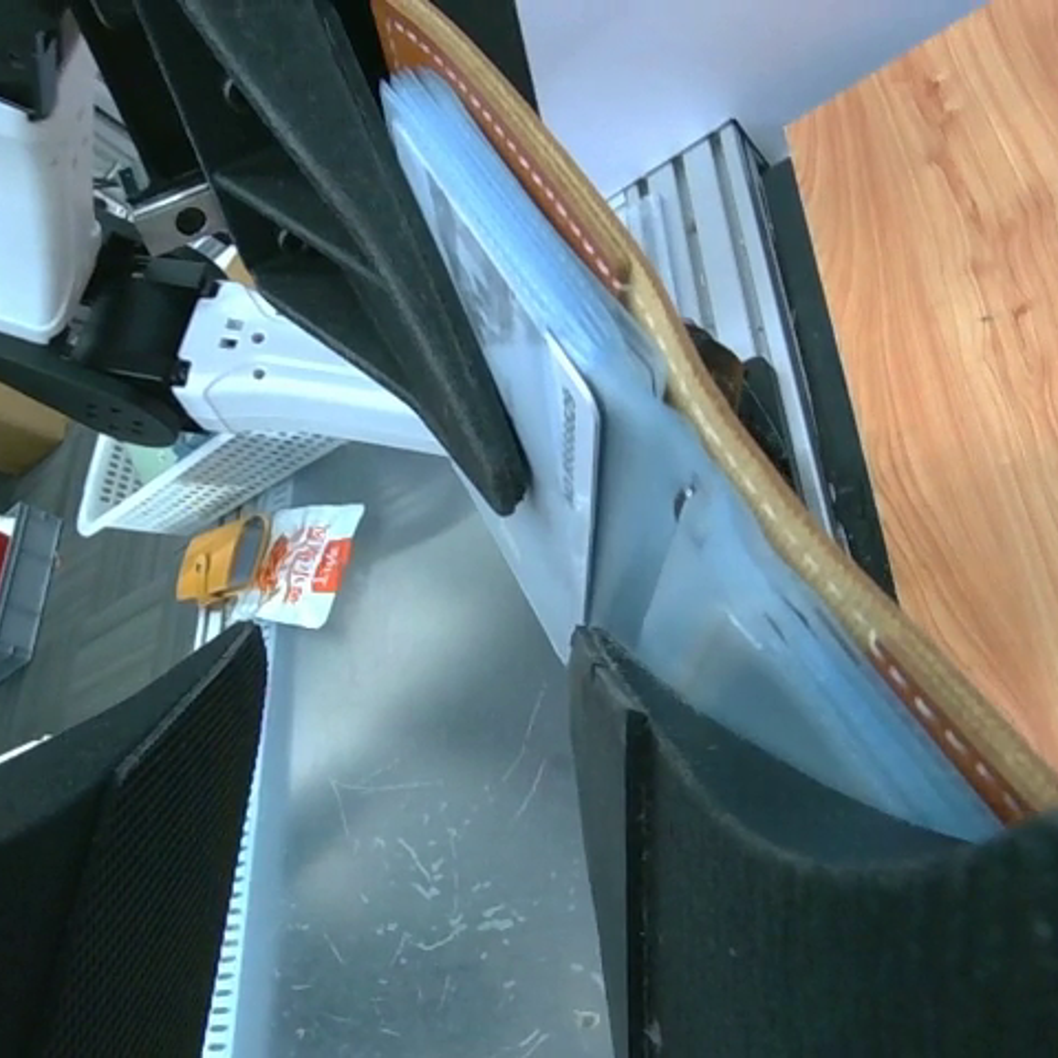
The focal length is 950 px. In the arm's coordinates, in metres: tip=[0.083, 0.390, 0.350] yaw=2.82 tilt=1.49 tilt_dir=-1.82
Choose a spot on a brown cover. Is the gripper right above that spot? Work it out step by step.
Brown cover: pixel (968, 726)
Going straight down, the gripper lands at: (1009, 956)
Gap right in the image ≈ 0.075 m, after correcting for the viewing angle (in raw pixels, the point is left of the landing spot)
Gap up in the image ≈ -0.035 m, after correcting for the viewing angle (in raw pixels, the point is above the landing spot)
Image right, in the arm's axes = (cos(yaw), sin(yaw)) = (cos(2.82), sin(2.82)) = (-0.949, 0.316)
Image up, in the arm's axes = (-sin(yaw), cos(yaw)) = (-0.316, -0.949)
Move = gap right × image right + gap up × image up = 0.075 × (-0.949, 0.316) + (-0.035) × (-0.316, -0.949) = (-0.060, 0.057) m
New position = tip + move = (0.083, 0.390) + (-0.060, 0.057) = (0.023, 0.447) m
Distance to move = √((-0.060)² + 0.057²) = 0.083 m
Lined up (within 0.02 m)? 0.083 ≥ 0.02, so no
